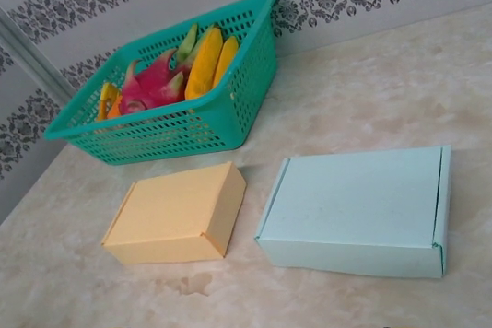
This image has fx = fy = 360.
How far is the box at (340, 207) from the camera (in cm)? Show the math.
Actual span ≈ 15.3 cm
Edges: (266, 204), (447, 212)
Span in the image = sqrt((447 - 266)^2 + (212 - 204)^2) = 181 px
Depth = focal length * actual span / span in the image = 360 * 15.3 / 181 = 30.4 cm
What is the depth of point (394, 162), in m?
0.307
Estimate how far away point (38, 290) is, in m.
0.488
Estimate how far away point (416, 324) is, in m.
0.260
